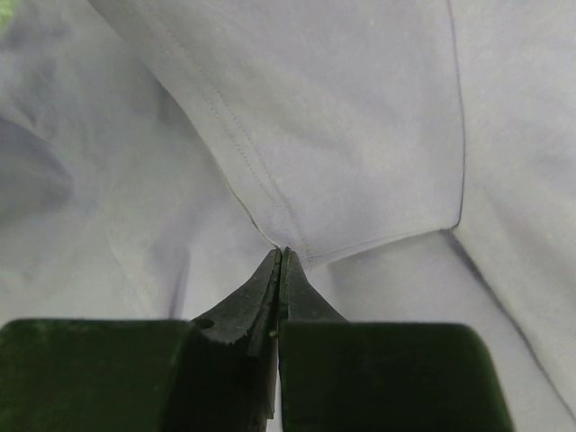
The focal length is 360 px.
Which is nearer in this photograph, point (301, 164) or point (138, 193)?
point (301, 164)

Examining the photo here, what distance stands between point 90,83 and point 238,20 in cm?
10.6

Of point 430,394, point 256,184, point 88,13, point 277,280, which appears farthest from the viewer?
point 88,13

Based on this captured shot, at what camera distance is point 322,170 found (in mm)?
186

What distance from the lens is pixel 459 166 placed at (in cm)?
19.0

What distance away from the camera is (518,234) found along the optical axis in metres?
0.188

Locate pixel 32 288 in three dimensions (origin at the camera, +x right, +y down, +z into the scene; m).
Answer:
(-0.180, 0.051, 0.239)

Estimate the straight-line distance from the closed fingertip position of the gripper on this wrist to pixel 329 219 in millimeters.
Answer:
47

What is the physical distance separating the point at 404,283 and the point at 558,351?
9.3 cm

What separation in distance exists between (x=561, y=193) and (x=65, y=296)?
0.307 metres

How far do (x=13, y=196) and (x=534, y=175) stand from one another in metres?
0.309

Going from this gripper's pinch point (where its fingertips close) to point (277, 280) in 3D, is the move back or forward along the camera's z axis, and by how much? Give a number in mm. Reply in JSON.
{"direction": "back", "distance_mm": 42}

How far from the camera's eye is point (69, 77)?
0.685 ft

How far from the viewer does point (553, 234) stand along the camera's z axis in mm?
181

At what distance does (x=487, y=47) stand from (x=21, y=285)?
0.319 m

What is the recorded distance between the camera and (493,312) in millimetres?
201

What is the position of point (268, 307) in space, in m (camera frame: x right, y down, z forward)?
(-0.007, 0.023, 0.088)

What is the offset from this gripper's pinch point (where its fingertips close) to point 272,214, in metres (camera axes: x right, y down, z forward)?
(-0.006, -0.018, 0.031)

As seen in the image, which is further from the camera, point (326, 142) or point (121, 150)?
point (121, 150)

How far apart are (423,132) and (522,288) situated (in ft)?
0.335

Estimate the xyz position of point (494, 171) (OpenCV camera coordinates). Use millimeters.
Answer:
(106, -23, 187)

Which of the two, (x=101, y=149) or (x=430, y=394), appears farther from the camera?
(x=101, y=149)

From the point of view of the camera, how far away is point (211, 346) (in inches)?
1.63

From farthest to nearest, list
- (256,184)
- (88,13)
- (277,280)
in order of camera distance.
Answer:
1. (88,13)
2. (256,184)
3. (277,280)

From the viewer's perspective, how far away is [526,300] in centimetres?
19.4

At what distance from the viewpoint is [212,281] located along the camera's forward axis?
0.223 metres

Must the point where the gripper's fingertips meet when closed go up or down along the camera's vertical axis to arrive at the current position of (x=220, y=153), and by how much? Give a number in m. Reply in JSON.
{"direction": "up", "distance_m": 0.049}
